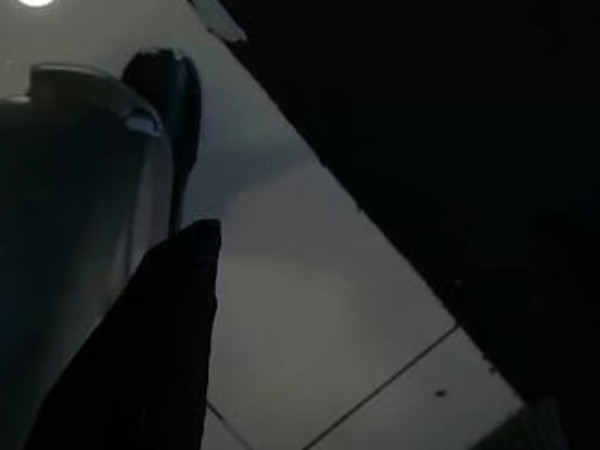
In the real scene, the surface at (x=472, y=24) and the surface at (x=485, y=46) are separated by 21 mm, point to point.
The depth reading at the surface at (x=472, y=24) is 586 mm.
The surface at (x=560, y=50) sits 586 mm from the camera.
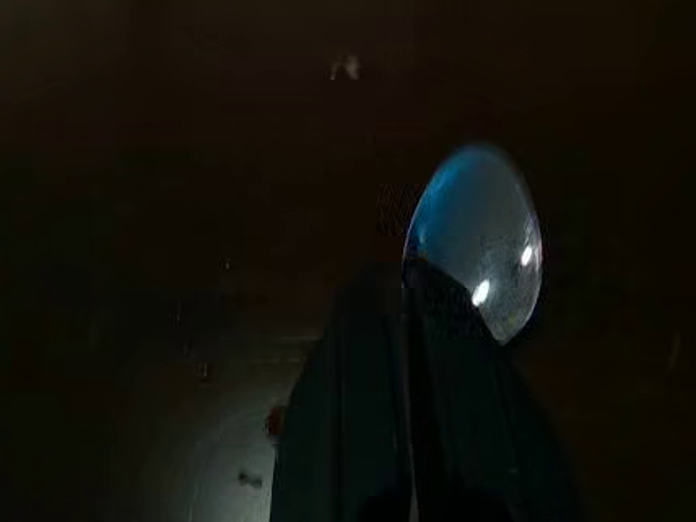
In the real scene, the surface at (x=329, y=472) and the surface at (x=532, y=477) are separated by 22 mm, point to point.
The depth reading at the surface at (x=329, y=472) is 71 mm.
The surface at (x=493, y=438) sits 74 mm from the camera.
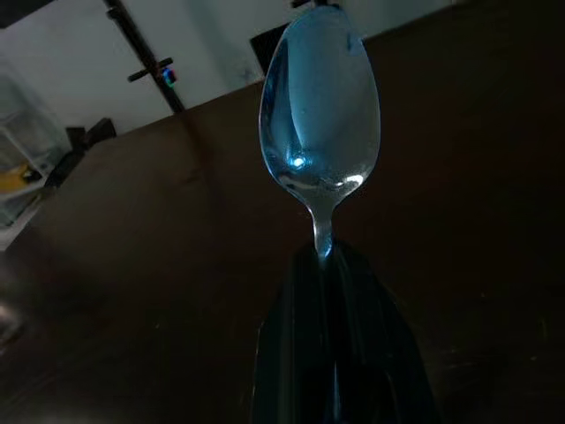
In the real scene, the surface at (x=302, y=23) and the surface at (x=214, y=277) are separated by 199 mm, point to point.
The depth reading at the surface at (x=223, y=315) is 238 mm.
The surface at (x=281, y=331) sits 73 mm from the camera.
